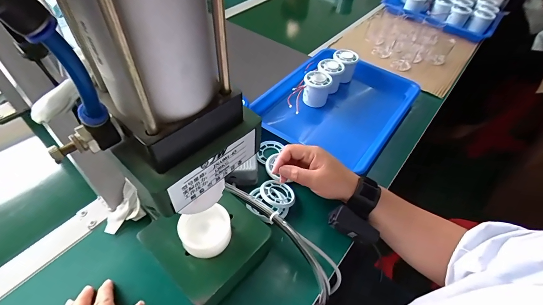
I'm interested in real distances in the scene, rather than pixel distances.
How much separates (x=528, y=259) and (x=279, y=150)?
36.2 centimetres

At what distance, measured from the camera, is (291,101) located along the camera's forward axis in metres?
0.645

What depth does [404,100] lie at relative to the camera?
671 mm

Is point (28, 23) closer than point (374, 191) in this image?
Yes

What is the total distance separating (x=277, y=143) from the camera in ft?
1.750

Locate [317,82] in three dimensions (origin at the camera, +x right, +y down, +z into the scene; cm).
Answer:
(9.4, -14.3, 58.3)

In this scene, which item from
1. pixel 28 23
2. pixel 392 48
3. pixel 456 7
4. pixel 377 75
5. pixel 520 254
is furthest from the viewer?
pixel 456 7

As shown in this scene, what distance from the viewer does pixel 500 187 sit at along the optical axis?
4.254ft

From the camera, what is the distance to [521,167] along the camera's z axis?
1228 mm

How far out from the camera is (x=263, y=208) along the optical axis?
0.396 meters

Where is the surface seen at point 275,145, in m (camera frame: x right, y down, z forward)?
(0.007, -0.013, 0.535)

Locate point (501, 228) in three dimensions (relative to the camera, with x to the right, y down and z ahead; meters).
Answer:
(0.306, 0.102, 0.380)

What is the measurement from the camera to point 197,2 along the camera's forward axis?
0.489 feet

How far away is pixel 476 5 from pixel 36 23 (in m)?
1.303

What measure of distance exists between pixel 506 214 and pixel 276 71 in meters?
1.287

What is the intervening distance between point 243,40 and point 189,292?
0.685 m

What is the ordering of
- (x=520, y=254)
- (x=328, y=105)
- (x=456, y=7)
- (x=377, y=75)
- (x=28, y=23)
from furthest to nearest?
(x=456, y=7) > (x=377, y=75) > (x=328, y=105) > (x=520, y=254) > (x=28, y=23)

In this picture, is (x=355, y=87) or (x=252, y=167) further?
(x=355, y=87)

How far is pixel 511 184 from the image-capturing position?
4.180 ft

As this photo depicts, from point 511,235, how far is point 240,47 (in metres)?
0.747

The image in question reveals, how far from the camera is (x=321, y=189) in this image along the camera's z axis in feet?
1.332

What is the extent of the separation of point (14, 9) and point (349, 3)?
120.0 centimetres

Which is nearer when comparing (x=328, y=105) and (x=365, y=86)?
(x=328, y=105)
